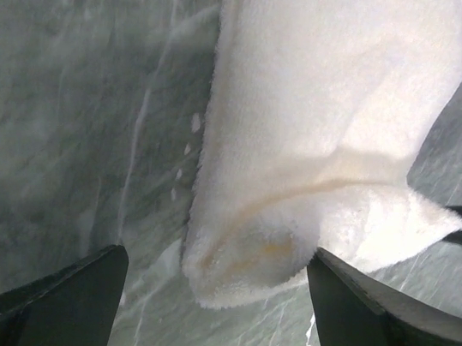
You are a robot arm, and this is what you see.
How far ahead of the fingertips is the towel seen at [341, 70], measured along the gripper's pointing direction?
approximately 0.060 metres
does the gripper need to shift left to line up with the towel
no
